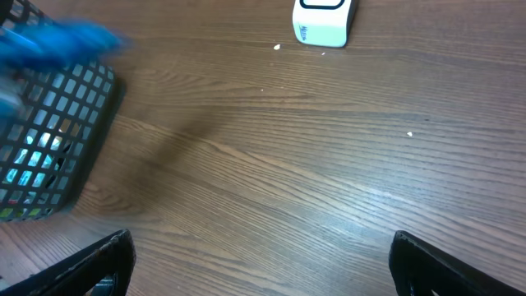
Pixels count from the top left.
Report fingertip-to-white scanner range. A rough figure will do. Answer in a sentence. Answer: The gap from the gripper tips to the white scanner is around 40 cm.
